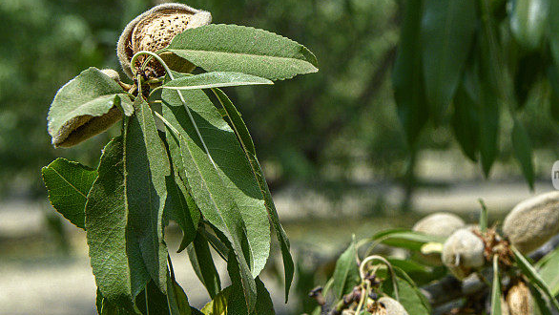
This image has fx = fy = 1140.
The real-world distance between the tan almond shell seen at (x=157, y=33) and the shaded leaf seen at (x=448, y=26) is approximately 0.255 m.
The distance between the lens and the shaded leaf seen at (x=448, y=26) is 0.647 m.
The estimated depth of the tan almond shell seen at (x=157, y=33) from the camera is 0.425 m.
